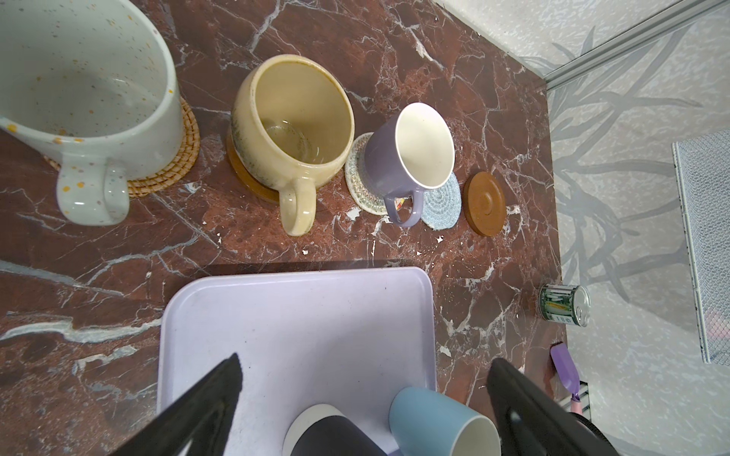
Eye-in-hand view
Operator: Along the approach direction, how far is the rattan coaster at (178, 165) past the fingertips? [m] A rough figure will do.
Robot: 0.17
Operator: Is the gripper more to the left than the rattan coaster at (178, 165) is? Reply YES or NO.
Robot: NO
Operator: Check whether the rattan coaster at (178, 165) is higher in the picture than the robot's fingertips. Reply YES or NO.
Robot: YES
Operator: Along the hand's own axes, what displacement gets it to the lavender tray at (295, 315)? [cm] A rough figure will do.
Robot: left 7, down 12 and forward 14
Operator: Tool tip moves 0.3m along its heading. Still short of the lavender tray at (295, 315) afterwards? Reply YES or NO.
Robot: NO
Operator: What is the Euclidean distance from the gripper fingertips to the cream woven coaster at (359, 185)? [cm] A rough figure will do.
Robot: 25
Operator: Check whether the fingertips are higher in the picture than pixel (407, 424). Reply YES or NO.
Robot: YES
